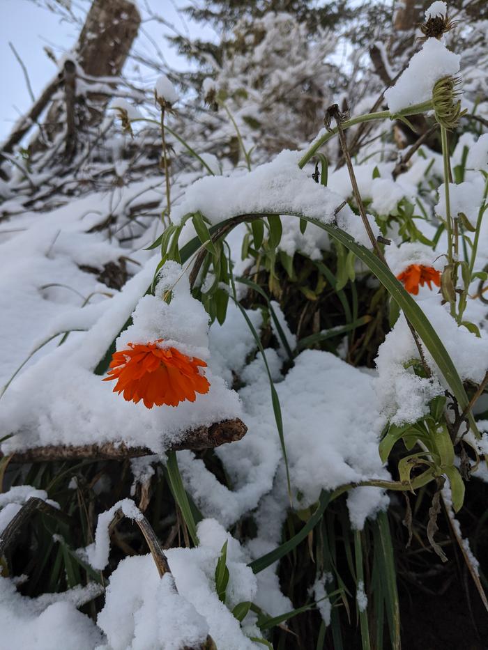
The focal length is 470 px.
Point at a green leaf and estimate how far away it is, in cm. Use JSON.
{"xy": [180, 494], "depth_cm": 30.5}
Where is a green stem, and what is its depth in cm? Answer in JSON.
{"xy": [447, 214], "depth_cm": 32.0}
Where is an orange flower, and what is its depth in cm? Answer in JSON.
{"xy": [156, 375], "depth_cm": 28.4}
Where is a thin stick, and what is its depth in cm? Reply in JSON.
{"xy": [366, 223], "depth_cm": 29.0}
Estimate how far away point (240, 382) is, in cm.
45.7
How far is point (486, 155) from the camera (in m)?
0.332
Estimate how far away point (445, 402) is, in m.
0.291
